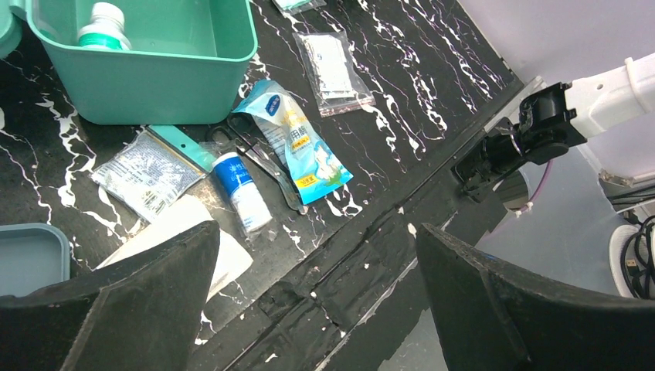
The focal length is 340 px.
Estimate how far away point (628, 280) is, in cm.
61.3
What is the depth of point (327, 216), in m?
0.406
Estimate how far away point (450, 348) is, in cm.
11.0
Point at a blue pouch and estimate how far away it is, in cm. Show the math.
Position in the image: (319, 173)
Opposite edges: (275, 152), (310, 125)
Apparent size = sqrt((310 - 275)^2 + (152 - 125)^2) = 44 px
Physical size ≈ 5.2 cm
Depth = focal length * physical size / apparent size = 340 * 5.2 / 44 = 40.2 cm
